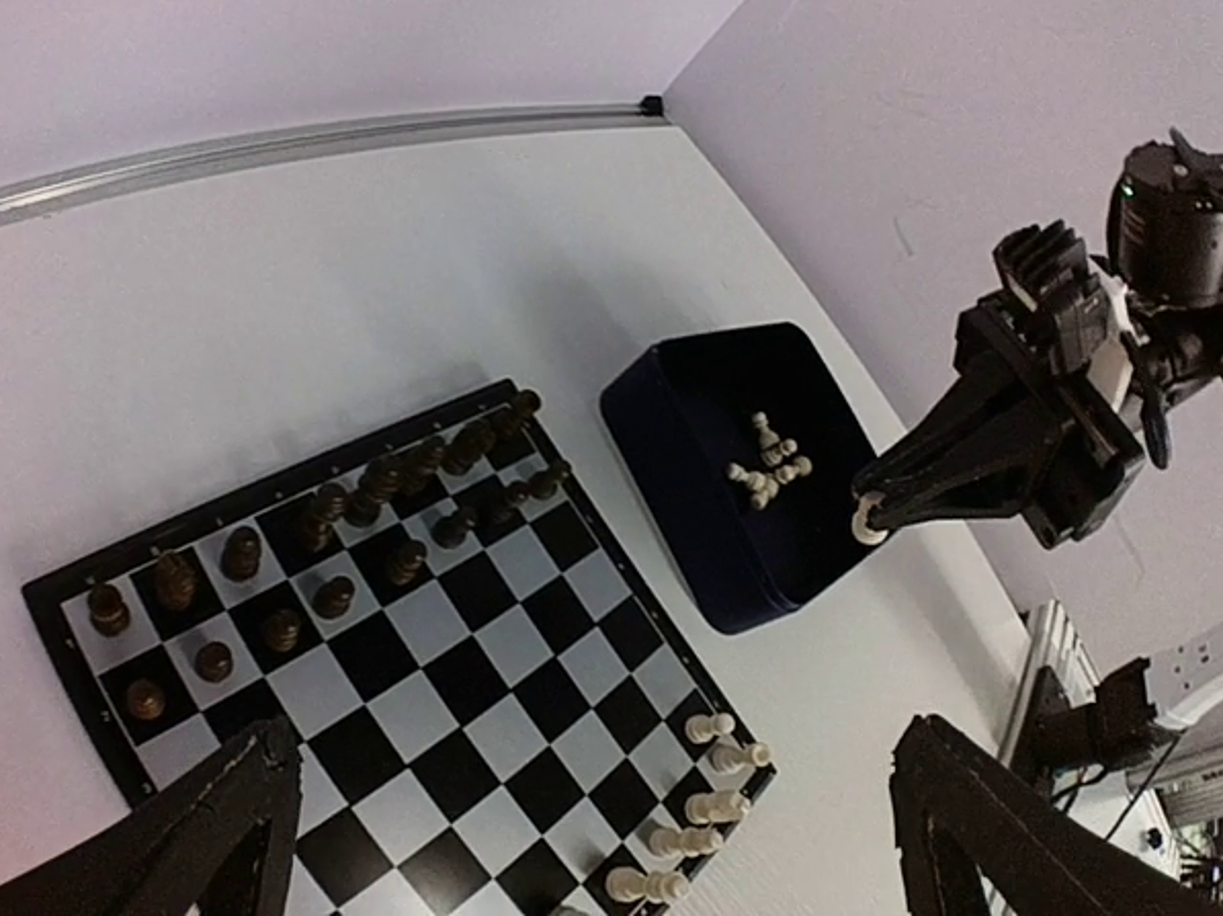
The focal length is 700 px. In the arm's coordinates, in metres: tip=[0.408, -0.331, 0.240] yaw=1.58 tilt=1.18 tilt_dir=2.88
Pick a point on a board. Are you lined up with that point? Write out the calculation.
Board: pixel (402, 630)
Where the gripper would land if lowered straight down: (305, 814)
Offset right in the picture ≈ 0.028 m
Offset up in the picture ≈ 0.089 m
Picture right, in the arm's axes = (cos(yaw), sin(yaw)) = (cos(1.58), sin(1.58)) = (-0.009, 1.000)
Picture up, in the arm's axes = (-sin(yaw), cos(yaw)) = (-1.000, -0.009)
Move = offset right × picture right + offset up × picture up = 0.028 × (-0.009, 1.000) + 0.089 × (-1.000, -0.009) = (-0.089, 0.027) m
Goal = tip + move = (0.408, -0.331) + (-0.089, 0.027) = (0.319, -0.304) m
Distance to move = √((-0.089)² + 0.027²) = 0.093 m
Lined up (within 0.02 m)? 0.093 ≥ 0.02, so no
